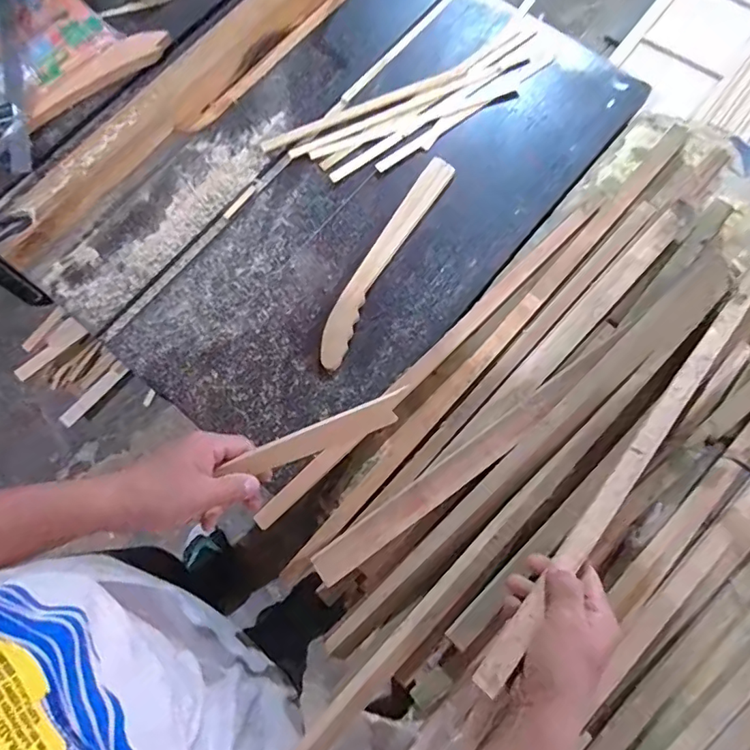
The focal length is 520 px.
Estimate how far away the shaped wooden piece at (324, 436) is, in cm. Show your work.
Endpoints: (215, 474), (403, 396)
Real size ≈ 19.9 cm
Size in the image = √((403 - 215)² + (474 - 396)²) = 204 px
Depth = focal length × real size / size in the image = 520 × 19.9 / 204 = 50.7 cm
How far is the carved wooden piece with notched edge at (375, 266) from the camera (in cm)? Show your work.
Endpoints: (442, 159), (320, 363)
Real size ≈ 30.1 cm
Size in the image = √((442 - 320)² + (363 - 159)²) = 238 px
Depth = focal length × real size / size in the image = 520 × 30.1 / 238 = 65.8 cm
